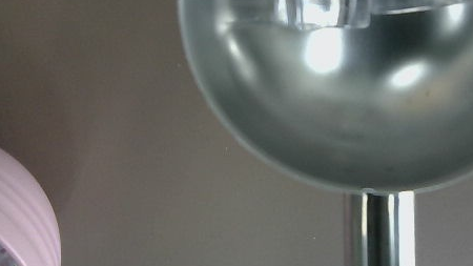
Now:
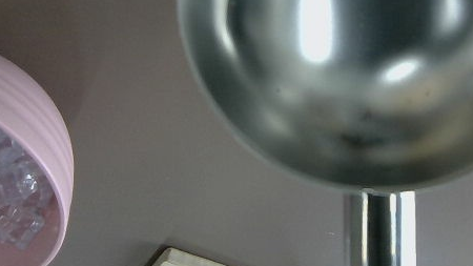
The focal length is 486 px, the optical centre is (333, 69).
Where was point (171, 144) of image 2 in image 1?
[169, 224]
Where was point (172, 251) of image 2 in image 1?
out of view
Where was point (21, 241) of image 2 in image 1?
out of view
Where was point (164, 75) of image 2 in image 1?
[156, 150]
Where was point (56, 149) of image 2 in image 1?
[35, 238]
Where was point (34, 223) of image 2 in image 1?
out of view
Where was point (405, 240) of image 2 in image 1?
on the gripper
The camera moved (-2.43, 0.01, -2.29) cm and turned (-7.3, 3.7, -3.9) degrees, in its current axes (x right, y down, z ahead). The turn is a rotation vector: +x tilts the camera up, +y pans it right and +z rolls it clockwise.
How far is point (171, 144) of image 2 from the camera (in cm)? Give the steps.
Same point in image 1: (169, 224)
Lens distortion: small
Without the rotation = (169, 224) rotated by (7.3, -3.7, 3.9) degrees = (131, 149)
Parallax in x = 131 - 171 = -40 px
Pixels from centre = 131 - 333 = -202 px
Depth = (focal length * move right - pixels from centre * move ahead) / parallax = (486 * (-2.43) - (-202) * (-2.29)) / (-40) = (-1180.98 - 462.58) / (-40) = -1643.56 / (-40) = 41.1 cm
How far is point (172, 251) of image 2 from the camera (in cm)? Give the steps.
Same point in image 1: out of view, so can't triangulate
Depth ≈ 46.7 cm
